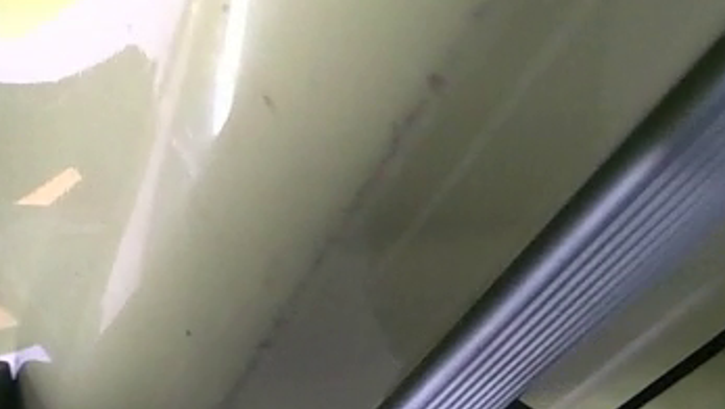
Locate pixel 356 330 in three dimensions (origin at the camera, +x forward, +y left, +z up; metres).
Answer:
(0.085, 0.001, -0.012)

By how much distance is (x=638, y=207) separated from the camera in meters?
0.081

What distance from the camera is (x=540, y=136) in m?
0.071

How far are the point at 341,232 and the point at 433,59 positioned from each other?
1.7 cm

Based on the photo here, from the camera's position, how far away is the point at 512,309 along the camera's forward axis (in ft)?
0.293

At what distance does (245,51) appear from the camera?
68mm

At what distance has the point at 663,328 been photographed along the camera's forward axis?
130mm

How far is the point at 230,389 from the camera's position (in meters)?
0.090

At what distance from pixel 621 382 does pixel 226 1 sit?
98mm

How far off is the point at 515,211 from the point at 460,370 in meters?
0.026

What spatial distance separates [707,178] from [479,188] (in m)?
0.020

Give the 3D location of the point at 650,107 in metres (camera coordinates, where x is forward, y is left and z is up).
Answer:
(0.073, -0.022, 0.007)

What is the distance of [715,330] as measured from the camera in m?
0.134

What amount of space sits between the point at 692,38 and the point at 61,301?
82 mm

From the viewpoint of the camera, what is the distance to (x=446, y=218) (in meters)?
0.076

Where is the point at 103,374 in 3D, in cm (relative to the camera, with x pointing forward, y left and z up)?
(10.1, 3.0, -2.0)

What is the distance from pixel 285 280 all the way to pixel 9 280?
0.096 meters

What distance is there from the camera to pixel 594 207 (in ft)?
0.266
